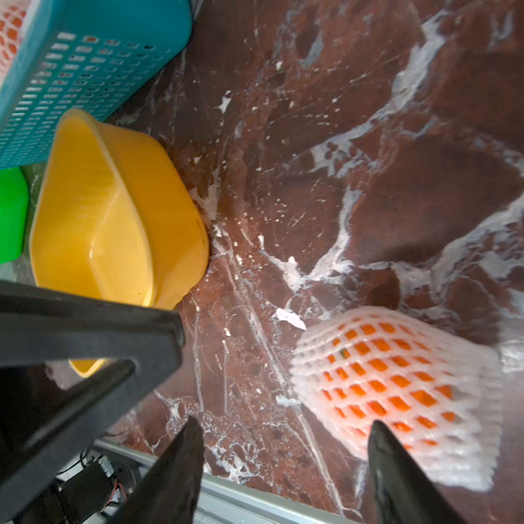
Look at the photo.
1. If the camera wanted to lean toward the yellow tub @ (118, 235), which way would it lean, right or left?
Left
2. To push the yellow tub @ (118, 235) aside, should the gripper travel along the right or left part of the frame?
Left
